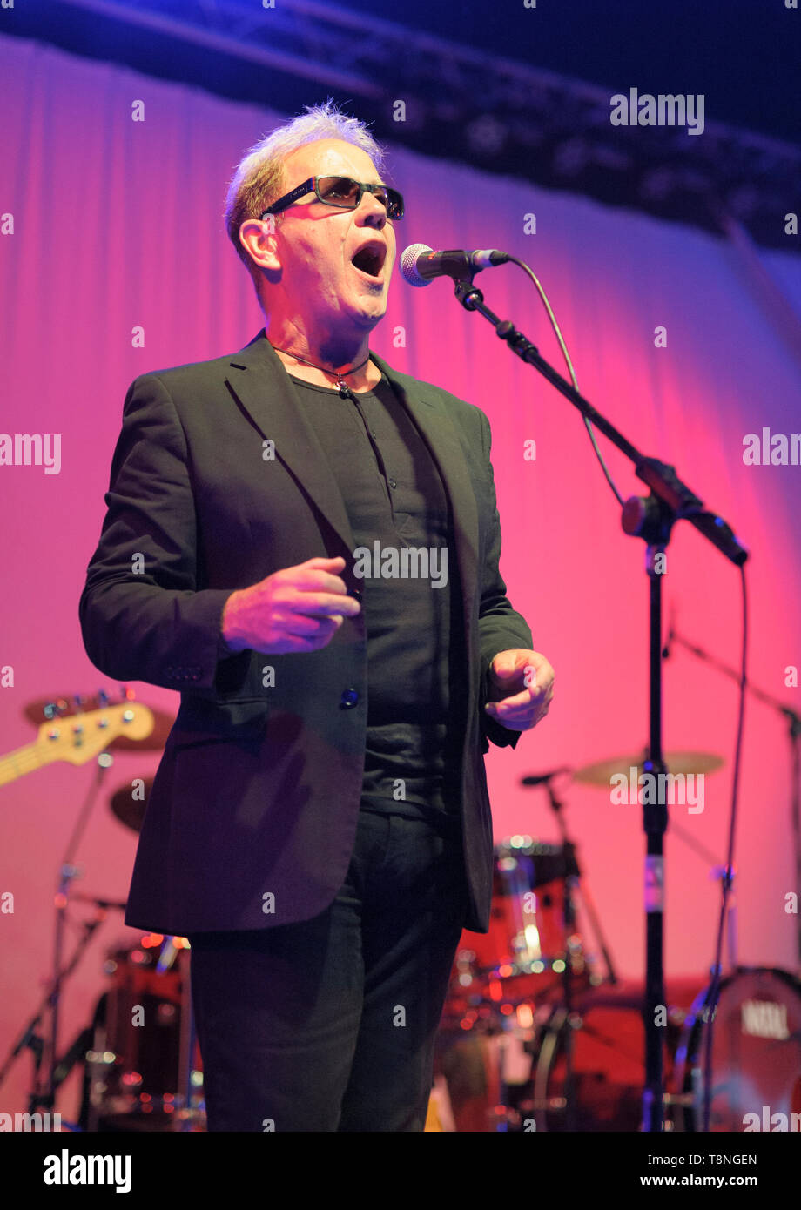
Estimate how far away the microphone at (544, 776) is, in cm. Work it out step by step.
Edges: (519, 783), (569, 772)
Actual span across the line of sight ≈ 20.0 cm
Apparent span = sqrt((569 - 519)^2 + (783 - 772)^2) = 51 px
Focal length ≈ 1140 px
Distance = focal length * actual span / apparent span = 1140 * 20.0 / 51 = 447.1 cm
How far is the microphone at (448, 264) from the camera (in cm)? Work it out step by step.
Edges: (400, 262), (509, 262)
Actual span across the line of sight ≈ 19.7 cm
Apparent span = 509 - 400 = 109 px
Distance = focal length * actual span / apparent span = 1140 * 19.7 / 109 = 206.0 cm
